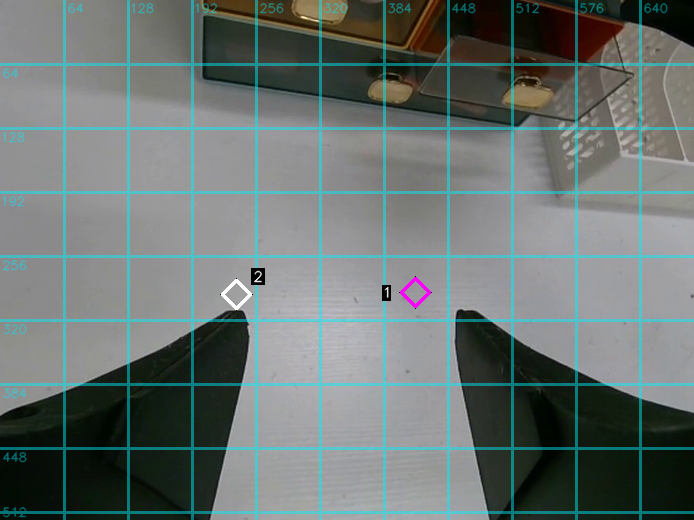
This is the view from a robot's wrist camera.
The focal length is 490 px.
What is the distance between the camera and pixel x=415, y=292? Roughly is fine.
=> Depth: 43cm.
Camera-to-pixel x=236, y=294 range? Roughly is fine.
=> Maybe 39cm.
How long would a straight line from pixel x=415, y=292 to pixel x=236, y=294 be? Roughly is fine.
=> roughly 15cm
